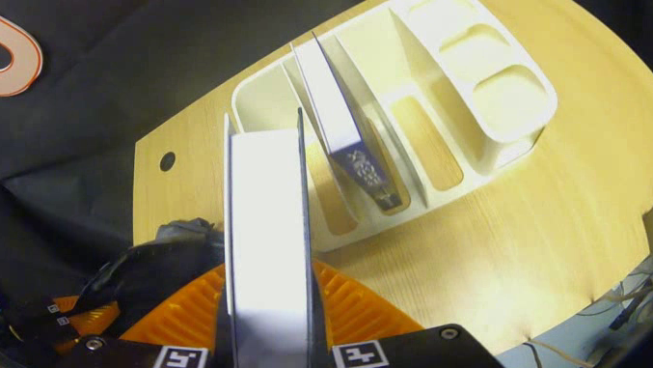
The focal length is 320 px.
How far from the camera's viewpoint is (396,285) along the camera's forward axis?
422 mm

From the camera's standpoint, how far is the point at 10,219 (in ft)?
1.79

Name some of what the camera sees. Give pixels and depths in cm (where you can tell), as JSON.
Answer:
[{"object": "bag", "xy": [165, 251]}, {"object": "white bookshelf", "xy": [478, 64], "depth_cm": 30.4}]

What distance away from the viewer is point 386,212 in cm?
45.7

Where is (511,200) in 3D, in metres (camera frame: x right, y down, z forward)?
(0.274, 0.038, 0.392)

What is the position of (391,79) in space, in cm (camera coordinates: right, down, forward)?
(11.2, -18.6, 46.8)

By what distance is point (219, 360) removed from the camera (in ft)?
0.25

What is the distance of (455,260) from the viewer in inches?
15.81

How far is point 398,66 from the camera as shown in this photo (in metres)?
0.44

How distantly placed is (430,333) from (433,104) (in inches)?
17.80

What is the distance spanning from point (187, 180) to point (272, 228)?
1.924 feet

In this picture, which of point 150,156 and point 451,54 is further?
point 150,156

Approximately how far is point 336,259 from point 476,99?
0.32 meters

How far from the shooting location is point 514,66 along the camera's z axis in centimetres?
27.9

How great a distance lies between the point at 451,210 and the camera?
42.4 cm

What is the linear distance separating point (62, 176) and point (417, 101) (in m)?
1.01

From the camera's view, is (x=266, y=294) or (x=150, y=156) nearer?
(x=266, y=294)
